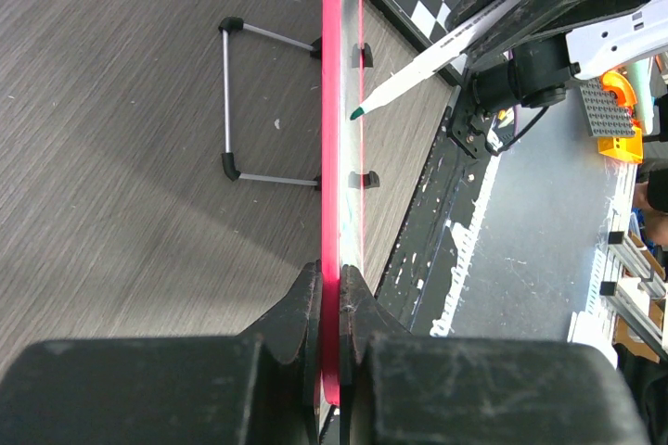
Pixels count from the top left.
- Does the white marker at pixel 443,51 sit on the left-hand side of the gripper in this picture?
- No
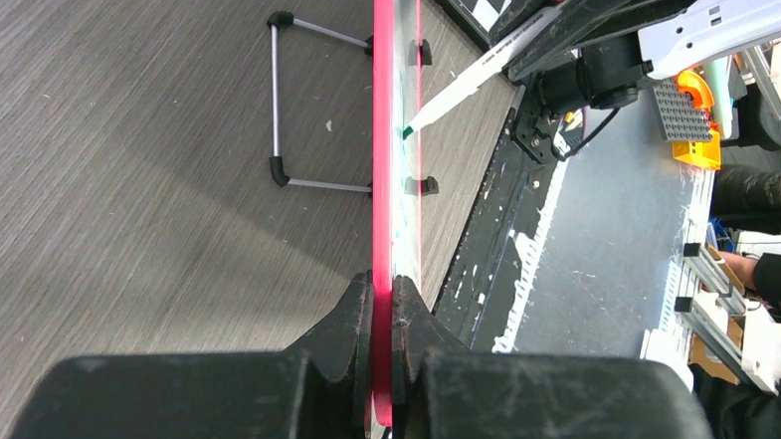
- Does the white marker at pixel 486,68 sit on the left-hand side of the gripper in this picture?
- No
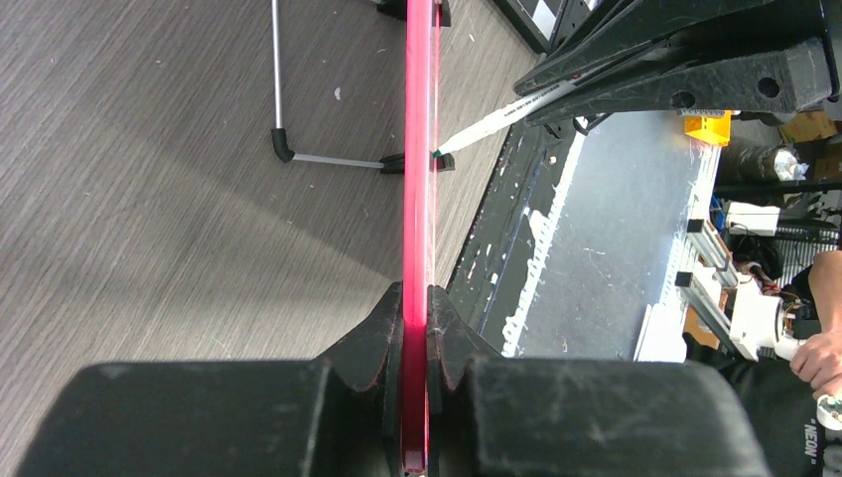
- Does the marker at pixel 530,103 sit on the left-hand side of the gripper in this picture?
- No
